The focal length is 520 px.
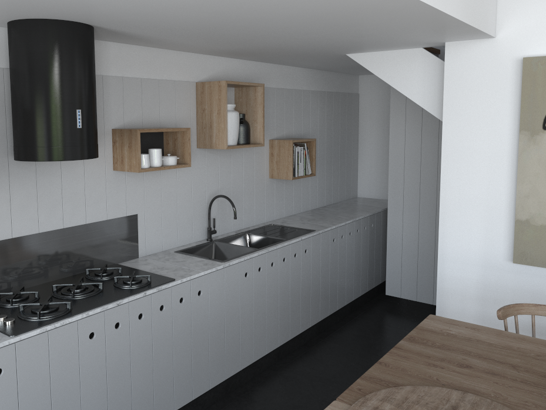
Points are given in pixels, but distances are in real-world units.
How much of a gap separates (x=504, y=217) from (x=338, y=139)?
8.48ft

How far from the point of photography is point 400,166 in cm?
486

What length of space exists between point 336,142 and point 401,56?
1983 mm

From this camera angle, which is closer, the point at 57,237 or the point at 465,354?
the point at 465,354

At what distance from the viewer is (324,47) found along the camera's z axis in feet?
11.5

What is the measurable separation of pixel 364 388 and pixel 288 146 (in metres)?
2.85

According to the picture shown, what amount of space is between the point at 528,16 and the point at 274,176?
2.31 metres

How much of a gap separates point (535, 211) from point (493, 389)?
1.58 metres

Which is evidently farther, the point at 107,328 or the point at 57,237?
the point at 57,237

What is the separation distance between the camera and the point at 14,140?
2527 mm

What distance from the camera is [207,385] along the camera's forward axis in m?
3.31

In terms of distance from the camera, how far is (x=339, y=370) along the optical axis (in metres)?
3.85

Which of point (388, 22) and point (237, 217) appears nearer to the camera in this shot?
point (388, 22)

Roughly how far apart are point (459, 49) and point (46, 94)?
2.45m

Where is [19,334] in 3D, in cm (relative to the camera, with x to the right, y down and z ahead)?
(-110, 56, 225)

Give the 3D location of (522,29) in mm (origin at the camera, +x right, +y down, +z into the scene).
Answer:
(1462, -1032, 3044)

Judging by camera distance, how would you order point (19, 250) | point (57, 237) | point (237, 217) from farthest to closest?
point (237, 217) → point (57, 237) → point (19, 250)

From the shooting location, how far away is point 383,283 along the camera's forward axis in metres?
5.51

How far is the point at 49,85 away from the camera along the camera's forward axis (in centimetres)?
242

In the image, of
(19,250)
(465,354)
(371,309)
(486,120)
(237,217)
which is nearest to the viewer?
(465,354)

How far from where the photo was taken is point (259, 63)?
4.36 meters

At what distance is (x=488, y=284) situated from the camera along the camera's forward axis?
337cm

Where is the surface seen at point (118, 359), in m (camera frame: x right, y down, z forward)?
(-0.79, 0.79, 2.70)
